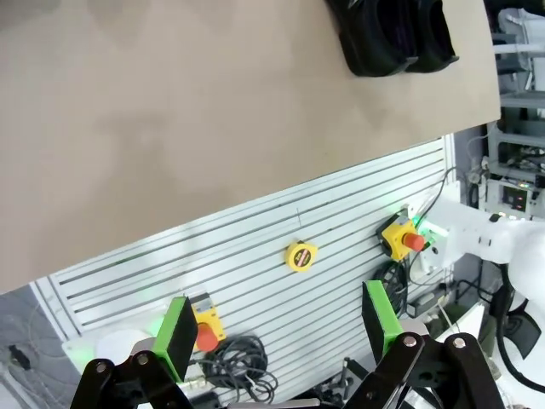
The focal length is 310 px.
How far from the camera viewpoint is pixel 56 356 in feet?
3.619

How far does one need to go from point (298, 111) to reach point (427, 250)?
0.570 meters

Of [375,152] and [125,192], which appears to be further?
[375,152]

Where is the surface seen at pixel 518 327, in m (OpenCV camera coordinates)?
(2.321, 1.125, 2.134)

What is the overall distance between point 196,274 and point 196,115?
31.0 cm

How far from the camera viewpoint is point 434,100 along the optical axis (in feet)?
1.706

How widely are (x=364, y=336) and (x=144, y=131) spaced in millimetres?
770

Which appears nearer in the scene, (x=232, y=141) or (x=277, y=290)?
(x=232, y=141)

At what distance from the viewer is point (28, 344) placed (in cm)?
103.2

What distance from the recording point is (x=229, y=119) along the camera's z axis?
0.371m

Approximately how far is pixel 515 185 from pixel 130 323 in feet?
9.229

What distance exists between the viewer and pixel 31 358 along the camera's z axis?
104.2 centimetres

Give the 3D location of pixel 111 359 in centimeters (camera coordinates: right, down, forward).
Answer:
(-30.1, 27.7, 47.1)

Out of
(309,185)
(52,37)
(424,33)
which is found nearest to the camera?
(52,37)

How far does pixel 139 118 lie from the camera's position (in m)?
0.324

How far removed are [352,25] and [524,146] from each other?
2741 millimetres

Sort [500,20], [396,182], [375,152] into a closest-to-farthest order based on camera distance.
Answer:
[375,152]
[396,182]
[500,20]

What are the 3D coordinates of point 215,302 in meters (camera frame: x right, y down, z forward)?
(-0.115, 0.183, 0.580)

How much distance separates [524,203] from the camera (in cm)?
204.2

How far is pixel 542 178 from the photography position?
1832mm

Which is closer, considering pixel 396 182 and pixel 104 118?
pixel 104 118

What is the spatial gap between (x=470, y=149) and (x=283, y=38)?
2.297 m

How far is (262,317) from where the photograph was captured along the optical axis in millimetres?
637
